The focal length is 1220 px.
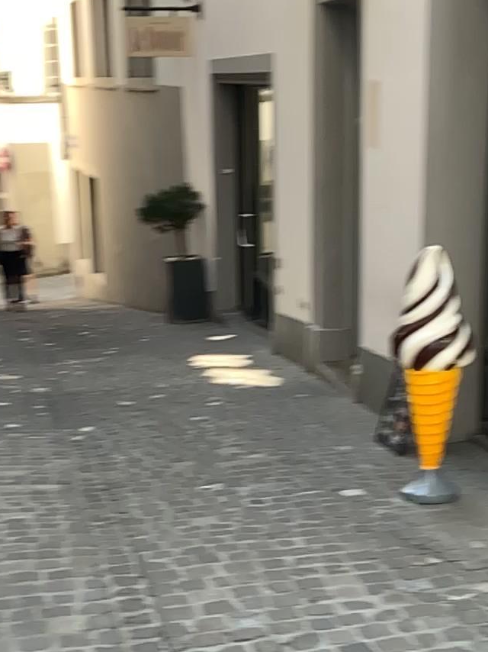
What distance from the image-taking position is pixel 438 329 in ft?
15.3

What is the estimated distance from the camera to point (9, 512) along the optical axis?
4.57m

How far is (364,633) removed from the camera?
128 inches

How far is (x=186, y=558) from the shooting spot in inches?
156
